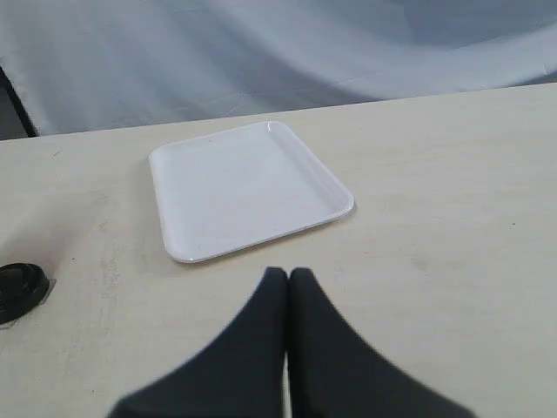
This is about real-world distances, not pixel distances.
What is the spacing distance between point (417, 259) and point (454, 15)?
37.54 inches

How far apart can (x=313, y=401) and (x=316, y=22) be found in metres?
1.182

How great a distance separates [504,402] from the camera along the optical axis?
27.4cm

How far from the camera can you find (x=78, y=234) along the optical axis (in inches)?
18.63

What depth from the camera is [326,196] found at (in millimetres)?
474

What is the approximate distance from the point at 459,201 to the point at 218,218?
0.253 m

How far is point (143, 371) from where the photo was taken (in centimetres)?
32.1

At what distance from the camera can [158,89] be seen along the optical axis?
125.0 centimetres

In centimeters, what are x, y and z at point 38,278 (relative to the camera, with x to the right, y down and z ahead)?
(-22.0, 8.0, 40.0)

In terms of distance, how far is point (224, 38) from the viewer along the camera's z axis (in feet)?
3.829

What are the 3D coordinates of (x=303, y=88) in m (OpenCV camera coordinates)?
(0.075, -0.298, 1.243)

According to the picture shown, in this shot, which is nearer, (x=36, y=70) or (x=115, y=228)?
(x=115, y=228)

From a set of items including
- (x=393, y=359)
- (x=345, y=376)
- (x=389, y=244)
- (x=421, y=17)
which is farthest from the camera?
(x=421, y=17)

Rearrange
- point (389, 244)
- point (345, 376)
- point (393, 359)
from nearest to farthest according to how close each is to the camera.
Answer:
point (345, 376)
point (393, 359)
point (389, 244)

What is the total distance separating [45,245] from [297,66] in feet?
2.951

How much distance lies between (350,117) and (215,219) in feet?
0.928

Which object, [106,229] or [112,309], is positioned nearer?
[112,309]

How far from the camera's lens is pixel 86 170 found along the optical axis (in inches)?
23.41

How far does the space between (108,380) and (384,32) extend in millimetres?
1079

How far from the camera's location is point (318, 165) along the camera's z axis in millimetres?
519

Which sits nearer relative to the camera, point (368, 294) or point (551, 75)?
point (368, 294)

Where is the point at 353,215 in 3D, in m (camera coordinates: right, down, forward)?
(0.079, 0.025, 0.445)

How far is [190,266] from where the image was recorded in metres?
0.410
